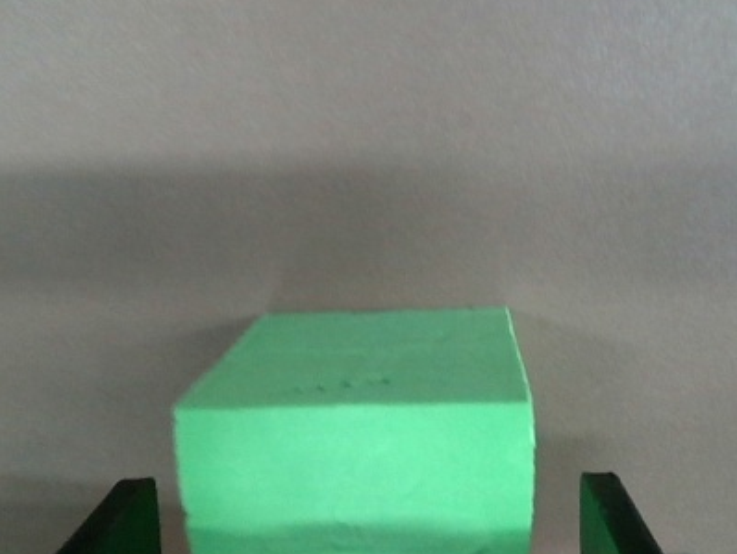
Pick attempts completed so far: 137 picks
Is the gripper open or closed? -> Open
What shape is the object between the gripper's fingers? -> A box-like block
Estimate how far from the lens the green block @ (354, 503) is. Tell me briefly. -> About 5 inches from the camera.
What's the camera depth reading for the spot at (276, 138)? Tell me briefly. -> 7 inches or so.
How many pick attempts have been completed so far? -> 137 picks have been completed so far.
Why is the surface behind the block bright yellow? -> The surface isn't bright yellow; it is a plain grey.
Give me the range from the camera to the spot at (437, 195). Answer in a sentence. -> I'd estimate 7 inches.
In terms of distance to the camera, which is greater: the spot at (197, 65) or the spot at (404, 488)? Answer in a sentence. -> The spot at (197, 65), it's more distant.
